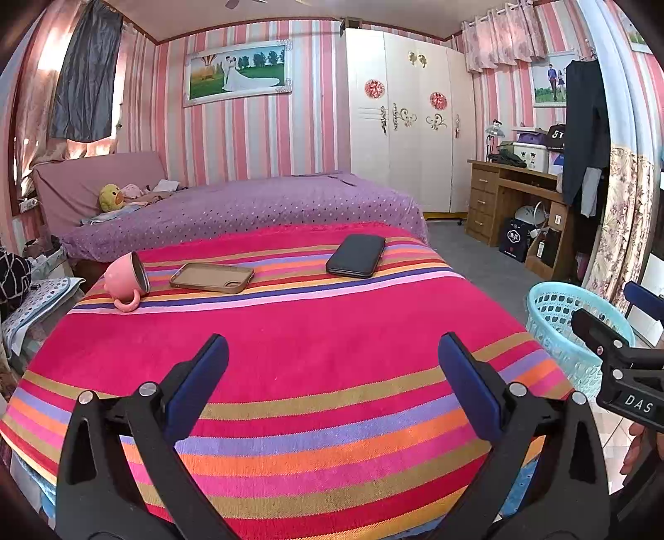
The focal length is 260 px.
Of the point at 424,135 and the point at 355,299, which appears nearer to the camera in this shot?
the point at 355,299

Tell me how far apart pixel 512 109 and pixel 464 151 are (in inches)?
32.59

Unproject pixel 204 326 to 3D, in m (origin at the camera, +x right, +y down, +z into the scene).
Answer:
(-0.163, 0.079, 0.293)

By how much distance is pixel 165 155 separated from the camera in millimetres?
2474

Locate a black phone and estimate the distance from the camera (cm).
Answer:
(356, 254), 45.0 cm

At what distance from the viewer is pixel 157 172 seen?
2.380m

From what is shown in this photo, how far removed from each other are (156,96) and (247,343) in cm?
352.9

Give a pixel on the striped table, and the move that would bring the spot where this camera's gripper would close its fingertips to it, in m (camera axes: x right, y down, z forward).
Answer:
(311,332), offset (-0.022, 0.043, 0.153)

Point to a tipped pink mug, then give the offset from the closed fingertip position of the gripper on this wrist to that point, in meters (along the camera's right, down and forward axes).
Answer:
(125, 283), offset (-0.332, -0.005, 0.182)

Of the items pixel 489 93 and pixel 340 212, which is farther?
pixel 489 93

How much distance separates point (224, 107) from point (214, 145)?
48.0 centimetres

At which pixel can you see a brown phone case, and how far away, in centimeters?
[212,277], 40.8 centimeters

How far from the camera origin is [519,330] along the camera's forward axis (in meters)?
0.255

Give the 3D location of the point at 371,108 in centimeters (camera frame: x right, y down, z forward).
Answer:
(39.0, -153.9, 218.5)

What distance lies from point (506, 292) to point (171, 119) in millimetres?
3710

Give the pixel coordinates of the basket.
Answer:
[556,328]

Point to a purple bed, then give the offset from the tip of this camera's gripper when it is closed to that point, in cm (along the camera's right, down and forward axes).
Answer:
[249, 208], offset (-37.7, -29.2, 98.8)

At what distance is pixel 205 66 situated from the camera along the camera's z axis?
2.108m

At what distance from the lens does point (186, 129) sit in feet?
7.918

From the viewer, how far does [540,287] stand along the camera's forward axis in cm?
35.7

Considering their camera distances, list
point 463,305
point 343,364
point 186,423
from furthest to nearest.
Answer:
point 463,305 → point 343,364 → point 186,423

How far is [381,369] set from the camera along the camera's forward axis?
0.756 ft

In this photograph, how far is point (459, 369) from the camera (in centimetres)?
8.6
